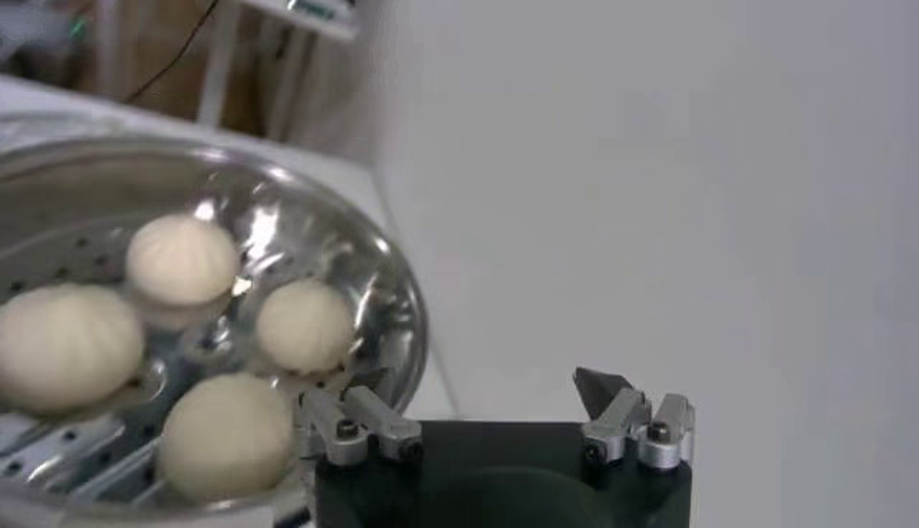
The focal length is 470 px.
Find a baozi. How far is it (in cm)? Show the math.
Pixel: (299, 324)
Edges: (256, 327), (353, 327)
Size in the image = 353 - 256 = 97 px
Actual size: about 7.3 cm
Depth = focal length * actual size / size in the image = 470 * 7.3 / 97 = 35.4 cm
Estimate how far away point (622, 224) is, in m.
0.422
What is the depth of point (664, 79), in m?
0.406
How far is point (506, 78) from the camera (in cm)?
61.1
